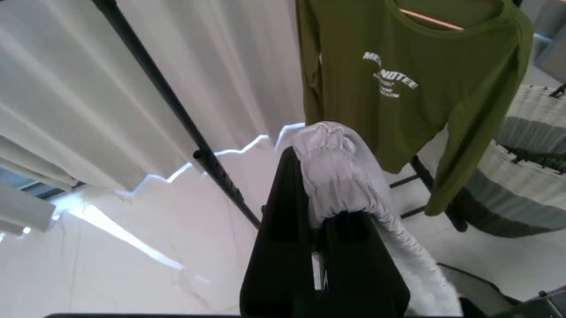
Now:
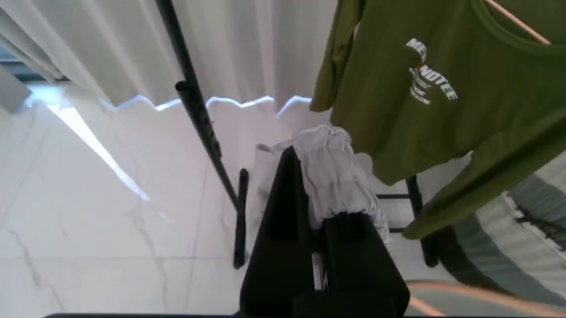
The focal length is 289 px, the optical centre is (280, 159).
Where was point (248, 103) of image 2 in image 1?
[247, 147]
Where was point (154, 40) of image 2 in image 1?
[149, 123]
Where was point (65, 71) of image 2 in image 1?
[79, 176]
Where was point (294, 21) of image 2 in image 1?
[261, 65]
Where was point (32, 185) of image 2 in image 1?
[81, 289]
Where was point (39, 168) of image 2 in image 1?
[82, 271]
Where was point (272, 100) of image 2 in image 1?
[266, 136]
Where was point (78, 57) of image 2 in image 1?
[88, 161]
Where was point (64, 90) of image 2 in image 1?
[81, 194]
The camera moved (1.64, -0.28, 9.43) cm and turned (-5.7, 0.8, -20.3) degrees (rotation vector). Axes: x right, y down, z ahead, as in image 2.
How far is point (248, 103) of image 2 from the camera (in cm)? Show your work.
Match in image 1: (247, 147)
Lens distortion: small
With the camera's turn undone = (247, 147) rotated by (5.7, -0.8, 20.3) degrees = (254, 107)
Shift in x = 254 - 248 = 6 px, too small to triangulate
Estimated depth ≈ 143.5 cm
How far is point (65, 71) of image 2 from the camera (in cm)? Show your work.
Match in image 1: (79, 176)
Lens distortion: small
With the camera's turn undone = (79, 176) rotated by (5.7, -0.8, 20.3) degrees = (83, 75)
Shift in x = 83 - 65 = 18 px
Pixels from centre = 83 - 280 = -197 px
Depth = (focal length * move right - pixels from centre * move ahead) / shift = (289 * 1.64 - (-197) * 9.43) / 18 = (473.96 - (-1857.71)) / 18 = 2331.67 / 18 = 129.5 cm
